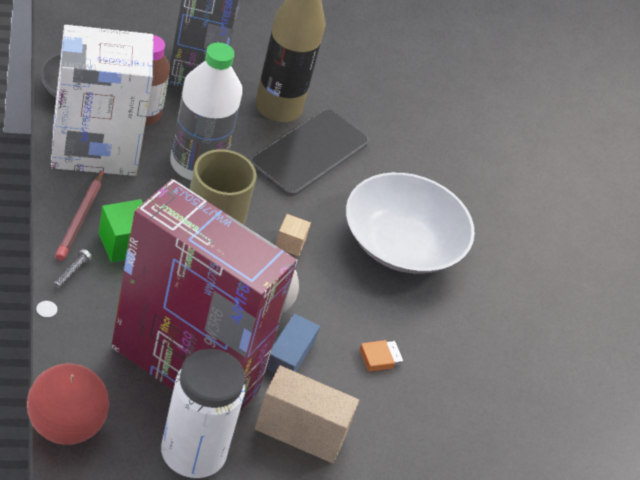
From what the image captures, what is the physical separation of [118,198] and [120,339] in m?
0.221

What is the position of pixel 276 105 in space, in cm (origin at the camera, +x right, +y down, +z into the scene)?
(-5.3, -16.3, 187.5)

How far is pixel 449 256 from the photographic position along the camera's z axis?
5.826 feet

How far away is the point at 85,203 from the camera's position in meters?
1.726

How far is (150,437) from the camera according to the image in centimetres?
154.8

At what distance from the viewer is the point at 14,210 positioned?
2.546 meters

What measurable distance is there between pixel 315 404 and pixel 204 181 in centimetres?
32.4

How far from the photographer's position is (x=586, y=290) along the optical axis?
5.933 feet

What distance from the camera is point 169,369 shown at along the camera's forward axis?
1.574 metres

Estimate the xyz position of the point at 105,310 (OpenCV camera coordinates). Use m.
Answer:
(-0.228, 0.075, 1.644)

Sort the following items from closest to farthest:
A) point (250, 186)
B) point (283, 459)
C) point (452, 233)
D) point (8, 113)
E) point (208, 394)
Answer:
point (208, 394), point (283, 459), point (250, 186), point (452, 233), point (8, 113)

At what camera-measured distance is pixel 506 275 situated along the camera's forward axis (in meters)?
1.798

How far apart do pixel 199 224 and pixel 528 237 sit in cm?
52.9

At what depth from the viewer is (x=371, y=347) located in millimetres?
1670

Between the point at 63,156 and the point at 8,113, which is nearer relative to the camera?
the point at 63,156

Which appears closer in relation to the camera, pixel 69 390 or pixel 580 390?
pixel 69 390

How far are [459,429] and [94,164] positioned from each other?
1.684 feet
